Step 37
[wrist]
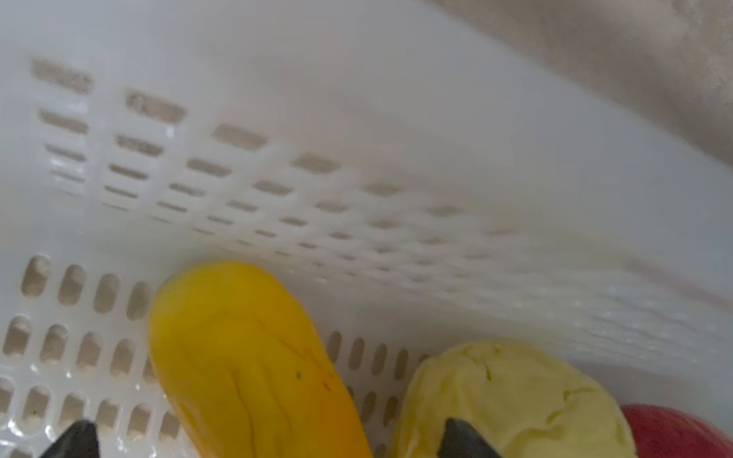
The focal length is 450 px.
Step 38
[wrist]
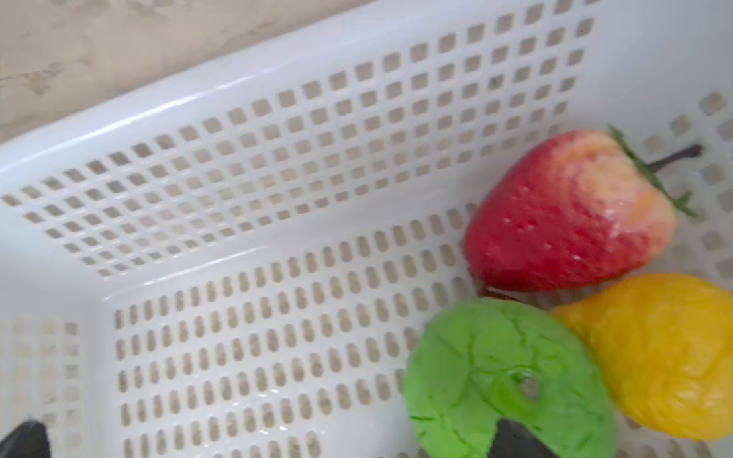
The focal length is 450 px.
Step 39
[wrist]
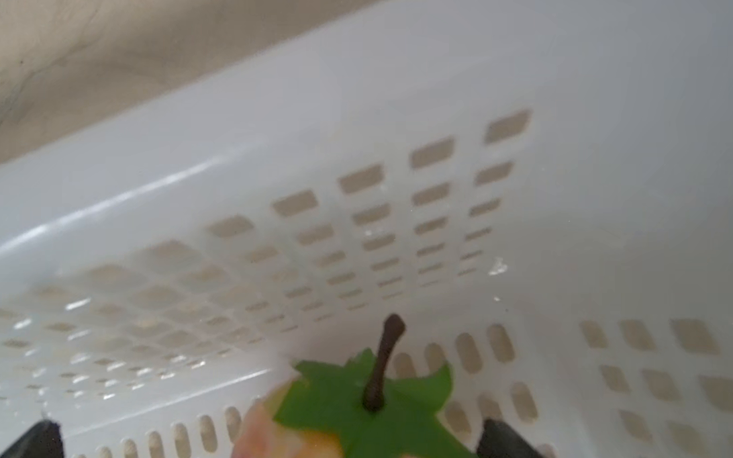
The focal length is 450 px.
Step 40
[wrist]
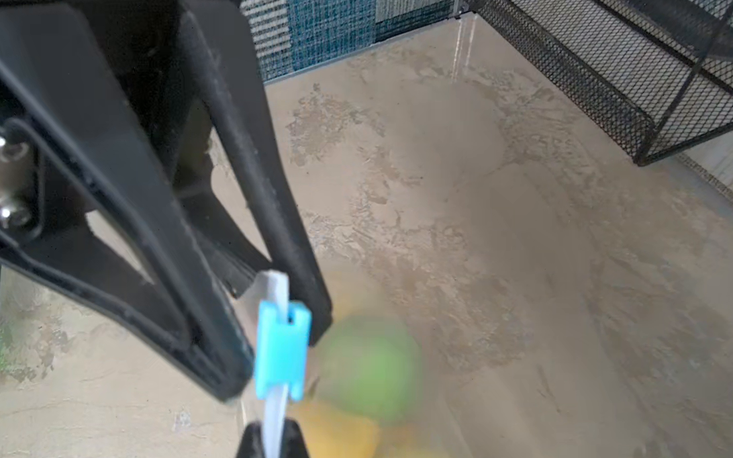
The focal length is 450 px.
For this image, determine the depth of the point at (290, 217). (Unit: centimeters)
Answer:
10.4 cm
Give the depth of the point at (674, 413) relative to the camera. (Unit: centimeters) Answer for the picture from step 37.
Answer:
19.8 cm
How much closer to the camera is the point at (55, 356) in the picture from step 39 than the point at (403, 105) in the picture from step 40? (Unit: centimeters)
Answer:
49.8 cm
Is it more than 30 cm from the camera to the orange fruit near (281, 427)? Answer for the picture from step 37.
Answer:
no
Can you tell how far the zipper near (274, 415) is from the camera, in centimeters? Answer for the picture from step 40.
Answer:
8.3 cm
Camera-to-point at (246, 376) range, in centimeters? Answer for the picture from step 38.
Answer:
23.2 cm
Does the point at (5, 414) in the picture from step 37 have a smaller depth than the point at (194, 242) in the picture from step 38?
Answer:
yes
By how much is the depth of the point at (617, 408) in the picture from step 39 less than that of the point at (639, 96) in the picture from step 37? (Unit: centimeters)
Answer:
10.0 cm
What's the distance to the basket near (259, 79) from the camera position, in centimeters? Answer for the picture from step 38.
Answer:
16.2 cm
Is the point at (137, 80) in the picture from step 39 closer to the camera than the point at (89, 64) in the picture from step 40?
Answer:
no
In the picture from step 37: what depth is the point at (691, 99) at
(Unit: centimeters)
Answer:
25.9 cm
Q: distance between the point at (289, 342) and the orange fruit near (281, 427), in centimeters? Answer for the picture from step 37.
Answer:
1.8 cm
